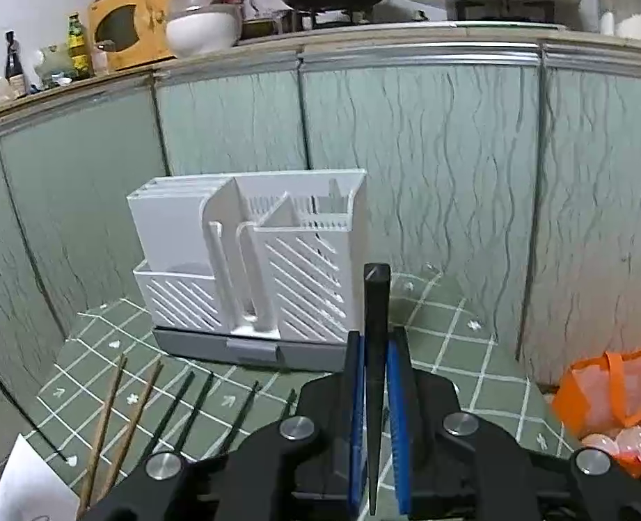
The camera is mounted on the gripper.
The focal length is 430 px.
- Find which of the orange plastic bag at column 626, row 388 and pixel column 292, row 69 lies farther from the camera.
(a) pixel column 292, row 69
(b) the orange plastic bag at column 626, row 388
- (a)
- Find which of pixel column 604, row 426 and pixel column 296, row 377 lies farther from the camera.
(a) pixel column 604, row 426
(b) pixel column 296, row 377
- (a)
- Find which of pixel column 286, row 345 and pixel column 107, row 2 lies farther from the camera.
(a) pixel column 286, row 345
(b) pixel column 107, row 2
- (b)
